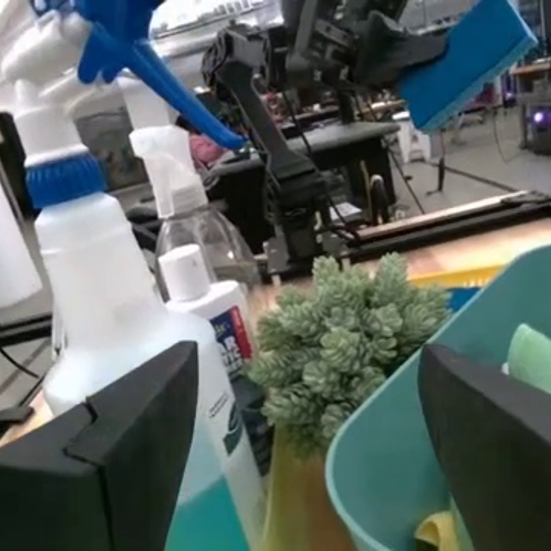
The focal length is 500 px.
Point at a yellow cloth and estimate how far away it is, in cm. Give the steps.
Position in the image: (438, 528)
Endpoints: (417, 531), (455, 531)
Size in the image = 455 - 417 = 38 px
True size ≈ 1.8 cm
Depth = focal length * true size / size in the image = 500 * 1.8 / 38 = 23.7 cm
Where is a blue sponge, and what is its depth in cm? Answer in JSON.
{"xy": [489, 40], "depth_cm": 37.6}
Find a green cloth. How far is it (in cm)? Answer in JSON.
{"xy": [547, 366], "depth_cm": 23.4}
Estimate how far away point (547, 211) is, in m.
0.74
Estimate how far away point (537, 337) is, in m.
0.24
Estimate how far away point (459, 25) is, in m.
0.40
